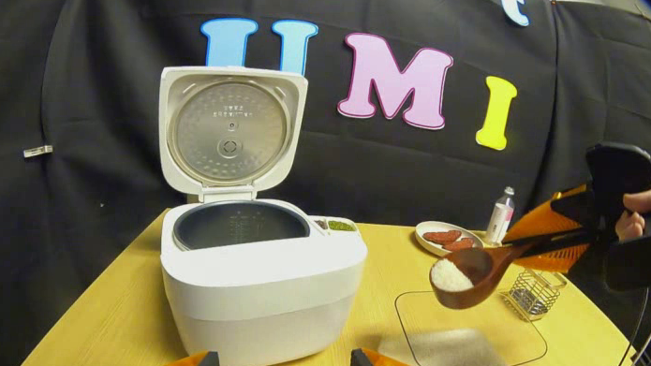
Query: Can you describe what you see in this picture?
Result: A white rice cooker stands open on a light wooden table while a brown ladle of white rice is held out at the right, with a plate of reddish-brown food, a bottle and a wire basket behind and colourful letters on a black cloth backdrop.
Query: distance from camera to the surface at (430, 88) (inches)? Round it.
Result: 34 in
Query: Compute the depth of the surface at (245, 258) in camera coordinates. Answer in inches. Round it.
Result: 11 in
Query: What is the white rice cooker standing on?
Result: a light wooden table
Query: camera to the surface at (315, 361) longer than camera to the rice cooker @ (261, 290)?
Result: yes
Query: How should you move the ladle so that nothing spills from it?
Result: Keep the bowl of the ladle level and move it slowly and smoothly.
